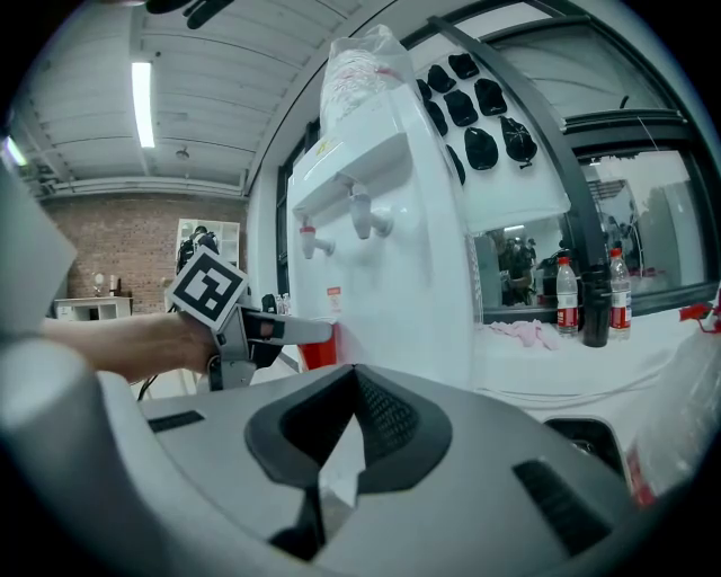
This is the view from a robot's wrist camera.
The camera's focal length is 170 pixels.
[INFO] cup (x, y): (318, 352)
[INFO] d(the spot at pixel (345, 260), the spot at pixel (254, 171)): 327.1 cm
